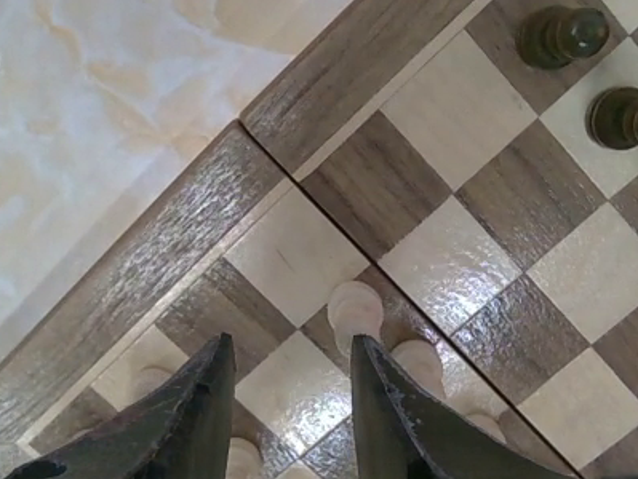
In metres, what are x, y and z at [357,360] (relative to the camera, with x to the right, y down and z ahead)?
(0.008, 0.025, 0.128)

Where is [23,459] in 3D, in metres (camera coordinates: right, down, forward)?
(-0.094, 0.070, 0.194)

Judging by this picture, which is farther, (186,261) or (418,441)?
(186,261)

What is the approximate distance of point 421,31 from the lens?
0.534ft

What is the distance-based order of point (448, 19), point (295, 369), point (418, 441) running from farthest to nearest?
point (295, 369) > point (448, 19) > point (418, 441)

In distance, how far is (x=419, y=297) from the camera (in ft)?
0.586

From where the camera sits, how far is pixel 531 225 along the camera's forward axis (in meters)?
0.174

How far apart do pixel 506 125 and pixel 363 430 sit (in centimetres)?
9.3

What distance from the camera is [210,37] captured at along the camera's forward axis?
7.41 inches

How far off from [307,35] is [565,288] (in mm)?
105

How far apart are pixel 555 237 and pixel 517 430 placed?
60 millimetres

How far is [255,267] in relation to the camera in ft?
0.581

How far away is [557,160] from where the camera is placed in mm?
170

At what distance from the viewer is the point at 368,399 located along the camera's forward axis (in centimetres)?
10.9

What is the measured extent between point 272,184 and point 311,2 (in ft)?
0.187

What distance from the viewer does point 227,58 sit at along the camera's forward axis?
0.189 metres

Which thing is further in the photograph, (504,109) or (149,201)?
(149,201)

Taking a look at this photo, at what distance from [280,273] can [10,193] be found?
9.4cm

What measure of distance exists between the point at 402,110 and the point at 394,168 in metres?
0.015

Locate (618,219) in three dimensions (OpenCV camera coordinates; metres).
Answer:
(0.082, -0.005, 0.173)

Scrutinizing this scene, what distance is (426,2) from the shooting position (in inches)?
6.35

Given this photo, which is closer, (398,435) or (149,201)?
(398,435)

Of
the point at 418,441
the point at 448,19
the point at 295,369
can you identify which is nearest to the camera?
the point at 418,441
